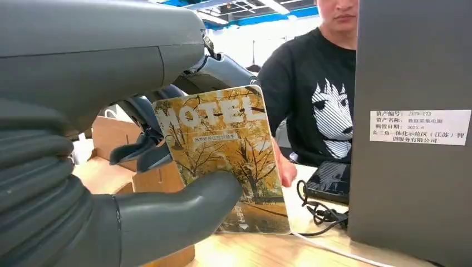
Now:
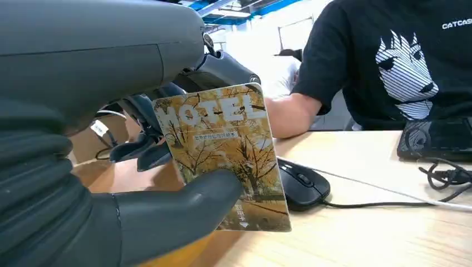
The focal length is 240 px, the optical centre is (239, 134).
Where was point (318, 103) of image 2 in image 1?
hidden
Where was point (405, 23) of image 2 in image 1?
[337, 74]
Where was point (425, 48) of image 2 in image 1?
[350, 98]
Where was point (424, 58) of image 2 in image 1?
[348, 106]
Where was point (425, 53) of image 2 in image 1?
[349, 102]
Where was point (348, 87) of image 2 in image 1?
[290, 118]
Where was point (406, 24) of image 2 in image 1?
[337, 75]
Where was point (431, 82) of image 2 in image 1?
[351, 125]
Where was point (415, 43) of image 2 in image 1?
[343, 92]
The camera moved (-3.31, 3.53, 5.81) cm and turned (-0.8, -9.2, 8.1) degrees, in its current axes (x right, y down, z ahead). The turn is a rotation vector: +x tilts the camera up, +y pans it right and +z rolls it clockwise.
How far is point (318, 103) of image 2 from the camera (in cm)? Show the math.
In image 1: hidden, so can't triangulate
Depth ~ 54.0 cm
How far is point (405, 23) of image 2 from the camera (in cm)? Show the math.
In image 1: (337, 74)
Lens distortion: small
Corrected for the turn = (337, 74) rotated by (0.8, 9.2, -8.1) degrees = (375, 48)
Shift in x = 375 - 405 = -30 px
Pixels from centre = 375 - 239 = 136 px
Depth = (focal length * move right - pixels from centre * move ahead) / shift = (240 * (-3.31) - 136 * 5.81) / (-30) = (-794.4 - 790.16) / (-30) = -1584.56 / (-30) = 52.8 cm
